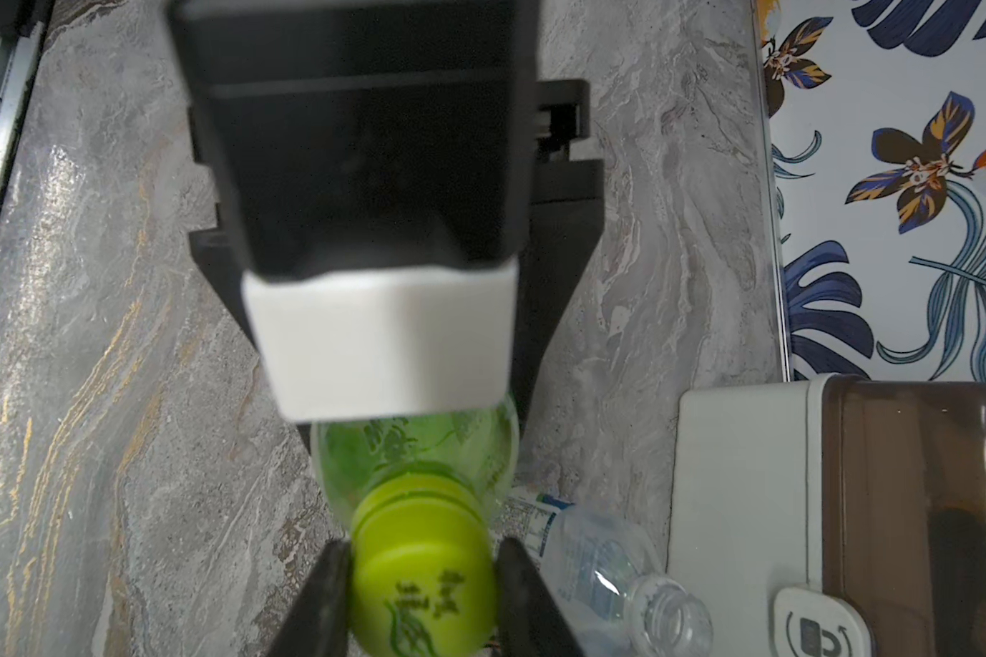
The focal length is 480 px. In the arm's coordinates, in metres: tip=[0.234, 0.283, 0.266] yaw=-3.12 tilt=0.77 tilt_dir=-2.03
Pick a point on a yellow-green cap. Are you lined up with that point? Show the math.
Yellow-green cap: at (421, 600)
Spot straight below the gripper: (430, 568)
Error right in the picture ≈ -0.006 m
Error up in the picture ≈ -0.001 m
Picture right, in the arm's axes = (cos(yaw), sin(yaw)) = (cos(-3.12), sin(-3.12)) = (-1.000, -0.022)
Picture up, in the arm's axes = (-sin(yaw), cos(yaw)) = (0.022, -1.000)
Move = error right × picture right + error up × picture up = -0.006 × (-1.000, -0.022) + (-0.001) × (0.022, -1.000) = (0.006, 0.001) m
New position = tip + move = (0.234, 0.283) + (0.006, 0.001) = (0.240, 0.284) m
Length of the move = √(0.006² + 0.001²) = 0.006 m
Lined up (within 0.02 m)? 0.006 < 0.02, so yes
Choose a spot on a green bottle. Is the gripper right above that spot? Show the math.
Green bottle: at (416, 477)
Spot straight below the gripper: (430, 568)
Error right in the picture ≈ -0.004 m
Error up in the picture ≈ 0.017 m
Picture right, in the arm's axes = (cos(yaw), sin(yaw)) = (cos(-3.12), sin(-3.12)) = (-1.000, -0.022)
Picture up, in the arm's axes = (-sin(yaw), cos(yaw)) = (0.022, -1.000)
Move = error right × picture right + error up × picture up = -0.004 × (-1.000, -0.022) + 0.017 × (0.022, -1.000) = (0.004, -0.017) m
New position = tip + move = (0.234, 0.283) + (0.004, -0.017) = (0.238, 0.266) m
Length of the move = √(0.004² + (-0.017)²) = 0.017 m
Lined up (within 0.02 m)? 0.017 < 0.02, so yes
